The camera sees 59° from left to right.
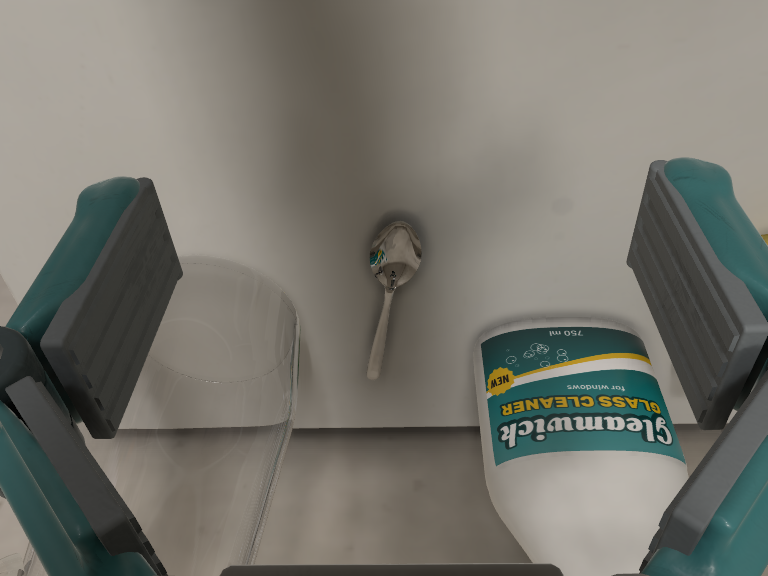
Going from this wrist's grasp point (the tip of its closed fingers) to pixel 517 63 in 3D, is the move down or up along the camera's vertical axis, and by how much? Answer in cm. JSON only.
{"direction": "up", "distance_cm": 9.0}

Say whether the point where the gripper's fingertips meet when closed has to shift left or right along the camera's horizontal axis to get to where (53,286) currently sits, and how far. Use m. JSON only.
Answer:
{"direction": "left", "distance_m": 0.055}

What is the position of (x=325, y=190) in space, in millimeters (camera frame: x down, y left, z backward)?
(-52, 31, -361)

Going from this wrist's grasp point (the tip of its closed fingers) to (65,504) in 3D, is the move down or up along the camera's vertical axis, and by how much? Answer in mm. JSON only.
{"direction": "down", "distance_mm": 38}

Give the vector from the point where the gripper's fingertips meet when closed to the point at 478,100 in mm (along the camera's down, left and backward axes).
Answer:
(-76, -42, -189)

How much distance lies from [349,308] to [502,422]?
0.381 feet

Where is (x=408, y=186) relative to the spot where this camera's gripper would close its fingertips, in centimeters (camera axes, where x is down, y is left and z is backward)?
(-4.0, -1.0, -22.2)

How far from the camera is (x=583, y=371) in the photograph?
0.382 metres

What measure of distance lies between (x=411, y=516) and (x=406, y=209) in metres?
0.219

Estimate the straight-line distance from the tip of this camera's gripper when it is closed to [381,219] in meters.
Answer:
0.239

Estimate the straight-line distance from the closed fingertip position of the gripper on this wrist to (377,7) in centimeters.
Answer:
19.4

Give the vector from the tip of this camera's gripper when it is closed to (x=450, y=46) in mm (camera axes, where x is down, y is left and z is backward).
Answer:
(-96, -27, -171)

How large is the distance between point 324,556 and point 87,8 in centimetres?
34.4

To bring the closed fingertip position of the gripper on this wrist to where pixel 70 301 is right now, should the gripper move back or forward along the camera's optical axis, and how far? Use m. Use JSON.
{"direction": "back", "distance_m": 0.031}

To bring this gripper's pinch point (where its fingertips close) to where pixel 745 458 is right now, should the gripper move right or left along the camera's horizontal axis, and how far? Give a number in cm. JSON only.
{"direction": "right", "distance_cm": 3.9}

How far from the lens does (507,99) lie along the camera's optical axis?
12.75 inches

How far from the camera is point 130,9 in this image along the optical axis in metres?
0.299

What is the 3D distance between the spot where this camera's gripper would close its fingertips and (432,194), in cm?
23.0

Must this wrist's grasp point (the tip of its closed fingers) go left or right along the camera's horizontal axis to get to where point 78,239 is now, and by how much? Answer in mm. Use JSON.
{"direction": "left", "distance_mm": 55}

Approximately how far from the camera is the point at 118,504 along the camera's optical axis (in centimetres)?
7.9
